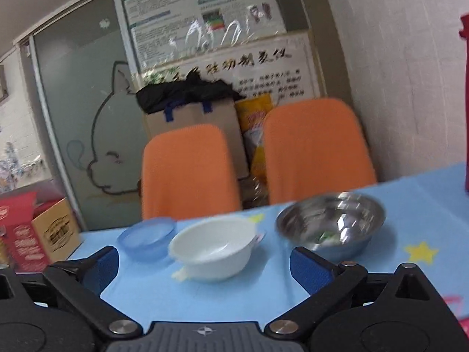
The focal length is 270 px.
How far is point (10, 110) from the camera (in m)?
1.65
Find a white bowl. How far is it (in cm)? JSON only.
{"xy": [213, 250], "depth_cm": 38.9}
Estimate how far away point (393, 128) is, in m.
0.81
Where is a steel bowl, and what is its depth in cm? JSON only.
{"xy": [335, 225], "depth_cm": 34.1}
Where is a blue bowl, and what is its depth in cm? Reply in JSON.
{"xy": [137, 236], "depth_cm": 45.7}
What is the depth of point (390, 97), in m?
0.77
